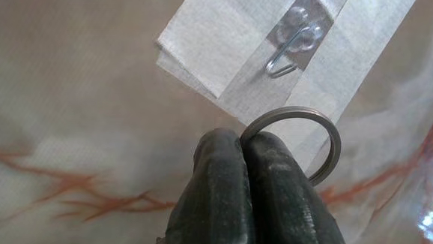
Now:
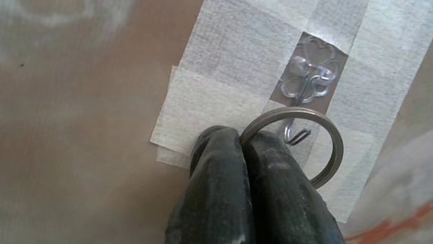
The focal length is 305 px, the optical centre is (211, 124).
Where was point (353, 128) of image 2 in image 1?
[324, 90]
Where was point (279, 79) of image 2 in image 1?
[278, 22]
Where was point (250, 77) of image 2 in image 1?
[256, 11]
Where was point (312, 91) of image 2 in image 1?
[301, 43]
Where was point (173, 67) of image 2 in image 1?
out of view
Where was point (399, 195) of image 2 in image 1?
[343, 166]
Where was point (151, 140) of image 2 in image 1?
[158, 40]
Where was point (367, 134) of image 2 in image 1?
[332, 99]
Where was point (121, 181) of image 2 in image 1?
[118, 73]
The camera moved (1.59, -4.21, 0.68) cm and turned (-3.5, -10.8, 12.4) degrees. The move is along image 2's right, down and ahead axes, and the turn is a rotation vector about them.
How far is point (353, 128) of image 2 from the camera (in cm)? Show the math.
Same point in image 1: (324, 90)
Lens distortion: small
Corrected for the turn = (324, 90) rotated by (3.5, 10.8, -12.4) degrees = (383, 34)
Parallax in y = 34 − 128 = -94 px
Pixels from centre = 34 − 124 = -90 px
Depth = (focal length × move down − pixels from centre × move ahead) / parallax = (305 × (-4.21) − (-90) × 0.68) / (-94) = (-1284.05 − (-61.2)) / (-94) = -1222.85 / (-94) = 13.0 cm
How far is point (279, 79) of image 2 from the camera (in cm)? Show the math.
Same point in image 1: (278, 22)
Lens distortion: small
Corrected for the turn = (278, 22) rotated by (3.5, 10.8, -12.4) degrees = (315, -25)
Parallax in y = -25 − 79 = -104 px
Pixels from centre = -25 − 124 = -149 px
Depth = (focal length × move down − pixels from centre × move ahead) / parallax = (305 × (-4.21) − (-149) × 0.68) / (-104) = (-1284.05 − (-101.32)) / (-104) = -1182.73 / (-104) = 11.4 cm
